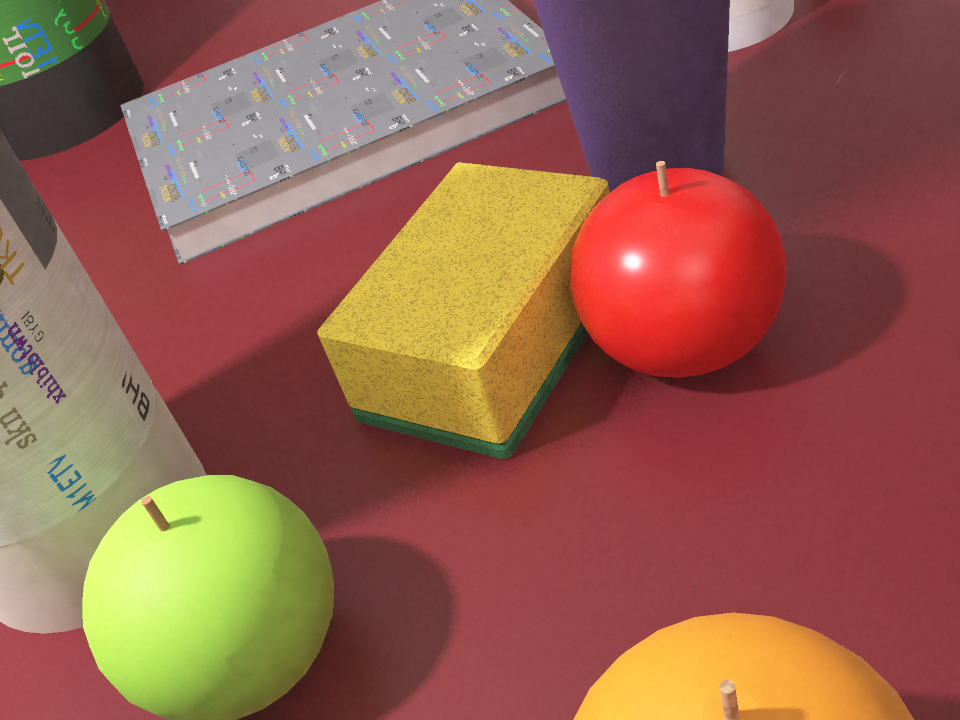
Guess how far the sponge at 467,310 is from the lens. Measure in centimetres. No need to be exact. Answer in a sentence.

The distance from the camera to the sponge at 467,310 is 32 centimeters.

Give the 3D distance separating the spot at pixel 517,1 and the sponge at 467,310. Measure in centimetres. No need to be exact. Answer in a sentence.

distance from the spot at pixel 517,1 to the sponge at 467,310 is roughly 28 centimeters

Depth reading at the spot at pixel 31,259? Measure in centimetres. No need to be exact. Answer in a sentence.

From the lens, the spot at pixel 31,259 is about 27 centimeters away.

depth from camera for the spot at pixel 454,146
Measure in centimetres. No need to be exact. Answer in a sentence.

The image puts the spot at pixel 454,146 at a depth of 46 centimeters.

